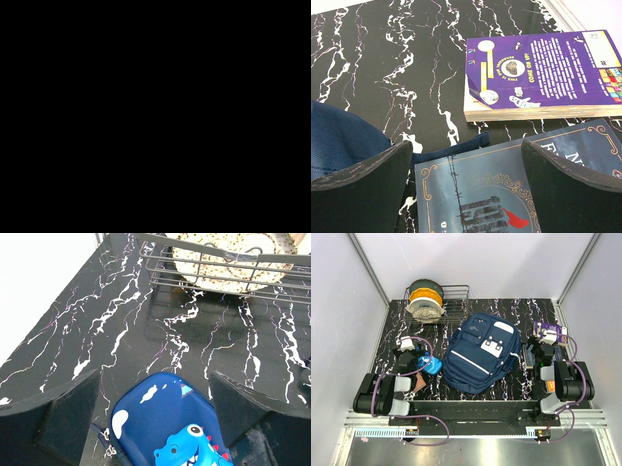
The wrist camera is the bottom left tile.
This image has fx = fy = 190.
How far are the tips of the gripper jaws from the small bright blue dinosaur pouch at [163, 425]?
5.6 cm
